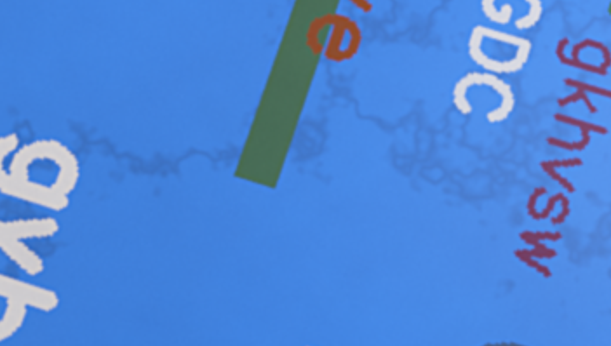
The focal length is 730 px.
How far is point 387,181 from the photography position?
0.533 feet

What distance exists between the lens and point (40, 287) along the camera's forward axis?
16.0 centimetres

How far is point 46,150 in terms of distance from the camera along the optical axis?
0.550ft

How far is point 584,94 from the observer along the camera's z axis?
6.51 inches

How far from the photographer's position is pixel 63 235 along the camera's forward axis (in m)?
0.16

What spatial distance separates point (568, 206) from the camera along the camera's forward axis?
6.26 inches

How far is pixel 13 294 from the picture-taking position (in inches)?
6.30
